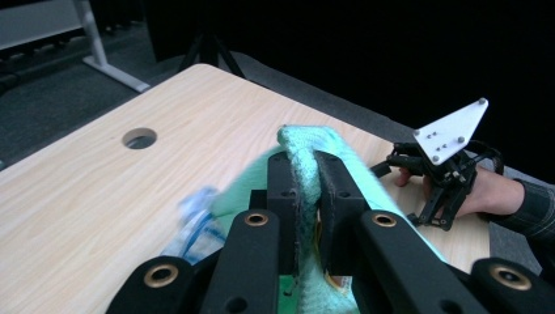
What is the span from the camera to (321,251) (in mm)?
88

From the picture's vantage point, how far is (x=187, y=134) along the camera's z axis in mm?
456

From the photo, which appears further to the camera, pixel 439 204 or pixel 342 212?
pixel 439 204

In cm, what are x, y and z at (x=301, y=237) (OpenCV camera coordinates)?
(0.8, 2.6, 9.1)

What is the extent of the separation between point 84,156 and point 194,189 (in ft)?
0.539

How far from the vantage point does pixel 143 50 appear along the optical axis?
1.885m

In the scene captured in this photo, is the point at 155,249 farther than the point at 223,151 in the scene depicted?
No

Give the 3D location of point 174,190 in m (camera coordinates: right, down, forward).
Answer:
(-0.137, 0.044, 0.378)

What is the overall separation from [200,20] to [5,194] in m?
1.328

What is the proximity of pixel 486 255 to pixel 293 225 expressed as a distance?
423 mm

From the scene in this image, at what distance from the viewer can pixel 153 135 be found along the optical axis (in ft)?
1.477

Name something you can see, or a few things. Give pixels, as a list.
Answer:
- teal cloth (308, 147)

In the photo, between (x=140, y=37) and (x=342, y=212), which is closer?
(x=342, y=212)

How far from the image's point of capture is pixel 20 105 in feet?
4.479

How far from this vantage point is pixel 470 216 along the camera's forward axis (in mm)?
422

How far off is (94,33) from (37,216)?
5.091 feet

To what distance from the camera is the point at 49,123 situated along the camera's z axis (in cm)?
131.2

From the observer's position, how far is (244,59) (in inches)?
72.02
